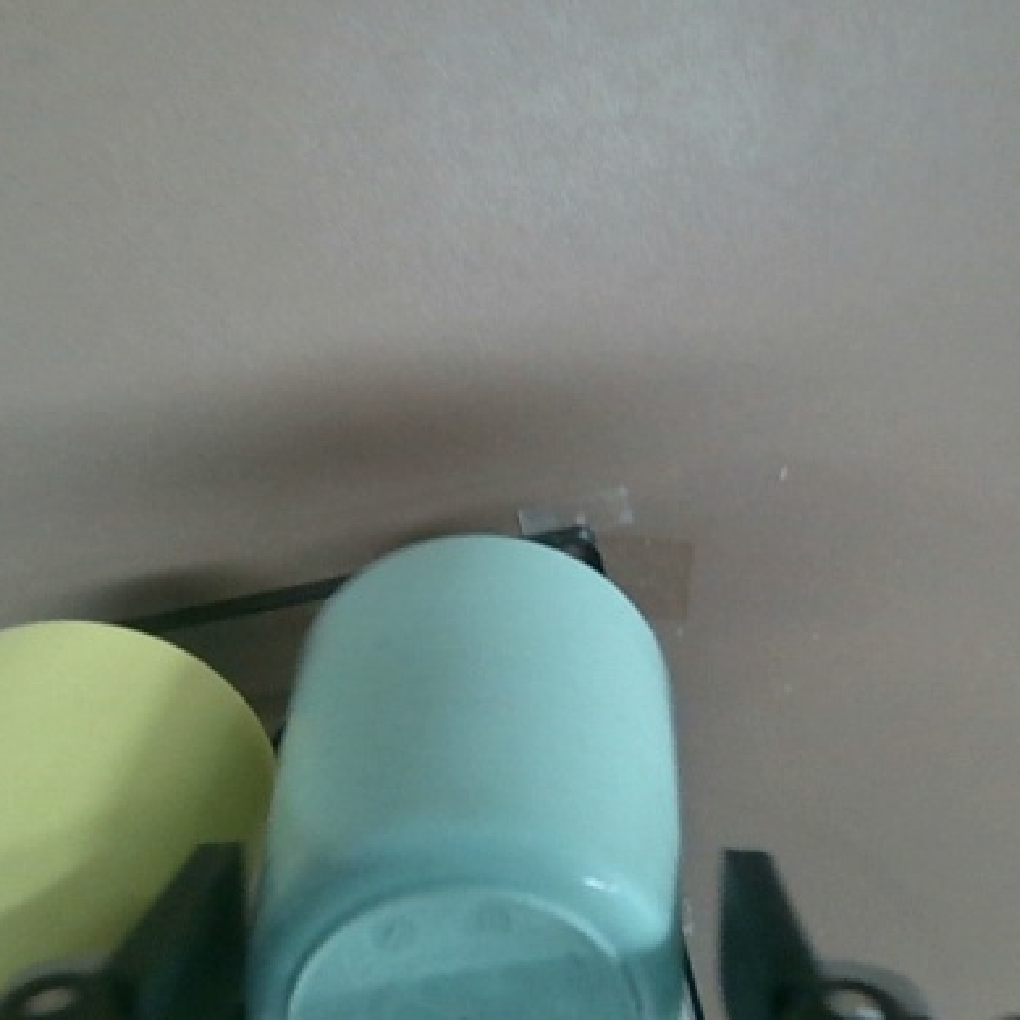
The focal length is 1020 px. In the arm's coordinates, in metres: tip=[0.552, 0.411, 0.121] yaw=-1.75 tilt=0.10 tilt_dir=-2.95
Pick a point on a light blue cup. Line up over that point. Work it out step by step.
Light blue cup: pixel (465, 963)
Where the gripper would land: (490, 889)
Error right in the picture ~ -0.003 m
Error up in the picture ~ 0.010 m, after correcting for the viewing angle (in raw pixels, the point is below the landing spot)
Picture right, in the arm's axes = (cos(yaw), sin(yaw)) = (cos(-1.75), sin(-1.75)) = (-0.178, -0.984)
Picture up, in the arm's axes = (-sin(yaw), cos(yaw)) = (0.984, -0.178)
Move = error right * picture right + error up * picture up = -0.003 * (-0.178, -0.984) + 0.010 * (0.984, -0.178) = (0.010, 0.001) m
New position = tip + move = (0.552, 0.411) + (0.010, 0.001) = (0.562, 0.412) m
Length of the move = sqrt(0.010**2 + 0.001**2) = 0.010 m
Lined up before the move (within 0.02 m)? 0.010 < 0.02, so yes
